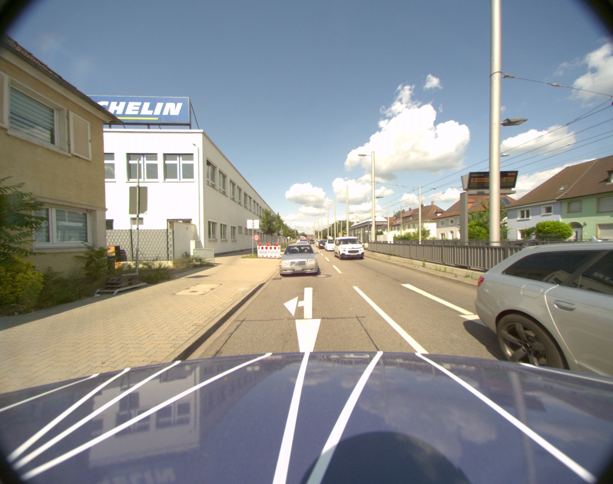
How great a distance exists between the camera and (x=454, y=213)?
4564 centimetres

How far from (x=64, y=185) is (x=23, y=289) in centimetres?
366

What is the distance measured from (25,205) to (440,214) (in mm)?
66916

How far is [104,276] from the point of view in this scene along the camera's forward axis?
751cm

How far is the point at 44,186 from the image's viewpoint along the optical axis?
19.5 feet

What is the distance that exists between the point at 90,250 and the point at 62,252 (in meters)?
0.81

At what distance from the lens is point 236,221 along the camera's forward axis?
25424 mm

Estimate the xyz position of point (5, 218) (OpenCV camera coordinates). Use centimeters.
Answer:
(-682, -59, 486)

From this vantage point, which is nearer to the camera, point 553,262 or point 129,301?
point 553,262

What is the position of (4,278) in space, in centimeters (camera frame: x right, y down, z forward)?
(-619, 69, 440)

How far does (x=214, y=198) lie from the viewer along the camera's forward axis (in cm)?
1913

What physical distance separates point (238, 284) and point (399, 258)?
9.43 metres

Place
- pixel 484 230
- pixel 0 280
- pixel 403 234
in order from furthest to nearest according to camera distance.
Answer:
1. pixel 403 234
2. pixel 484 230
3. pixel 0 280

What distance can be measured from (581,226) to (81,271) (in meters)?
42.8

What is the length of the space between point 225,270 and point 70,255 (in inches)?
237

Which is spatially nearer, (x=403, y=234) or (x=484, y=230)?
(x=484, y=230)

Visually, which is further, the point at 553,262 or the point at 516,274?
the point at 516,274

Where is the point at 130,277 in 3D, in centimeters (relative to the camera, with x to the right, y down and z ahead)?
(-596, 111, 723)

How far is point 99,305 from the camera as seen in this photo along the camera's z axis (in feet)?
17.5

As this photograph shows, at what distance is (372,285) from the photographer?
308 inches

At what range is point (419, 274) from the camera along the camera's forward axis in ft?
30.6

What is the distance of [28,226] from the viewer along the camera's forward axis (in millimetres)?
5471

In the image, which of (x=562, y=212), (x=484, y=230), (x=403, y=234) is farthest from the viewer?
(x=403, y=234)
